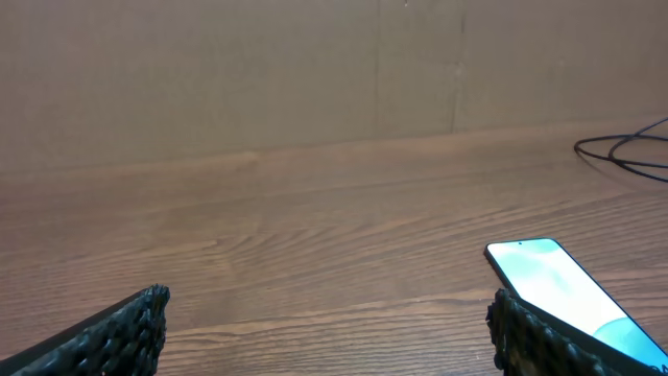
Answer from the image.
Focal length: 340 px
Lining my fingers up with the phone takes a sideways move of 192 mm to the right.
Depth-wise, along the approach, the phone lies in front of the fingers by 175 mm.
